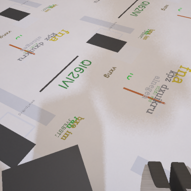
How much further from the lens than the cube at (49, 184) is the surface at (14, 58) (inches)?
approximately 6.0 inches
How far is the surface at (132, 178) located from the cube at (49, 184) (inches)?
approximately 2.6 inches
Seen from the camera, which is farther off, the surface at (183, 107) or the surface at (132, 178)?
the surface at (183, 107)
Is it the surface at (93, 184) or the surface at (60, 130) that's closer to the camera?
the surface at (93, 184)
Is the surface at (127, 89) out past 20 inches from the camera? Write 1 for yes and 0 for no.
0
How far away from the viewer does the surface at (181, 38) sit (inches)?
approximately 10.8 inches
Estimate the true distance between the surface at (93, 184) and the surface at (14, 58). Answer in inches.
approximately 7.1 inches
